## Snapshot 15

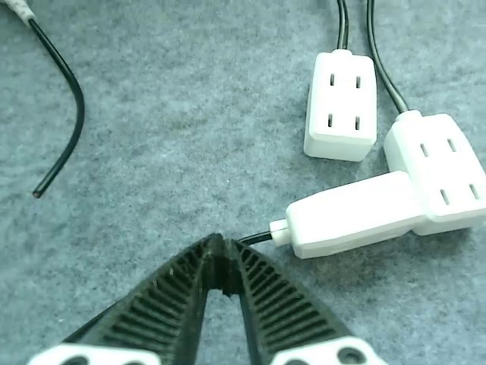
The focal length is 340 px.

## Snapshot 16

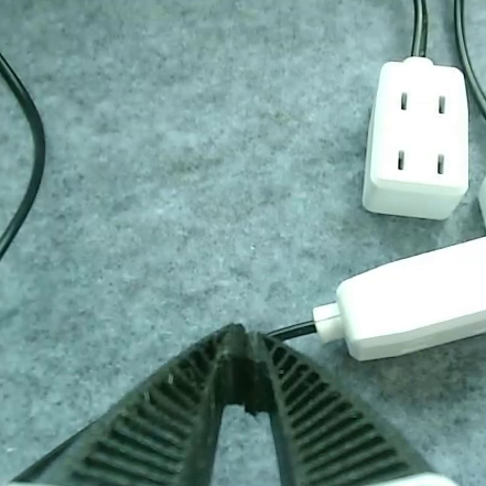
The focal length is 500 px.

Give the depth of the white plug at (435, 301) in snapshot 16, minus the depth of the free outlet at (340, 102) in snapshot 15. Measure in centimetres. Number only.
-2.6
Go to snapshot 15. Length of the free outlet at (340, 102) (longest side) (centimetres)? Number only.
5.4
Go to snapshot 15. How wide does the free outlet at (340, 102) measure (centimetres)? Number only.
3.0
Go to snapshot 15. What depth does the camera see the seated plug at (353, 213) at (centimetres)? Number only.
12.9
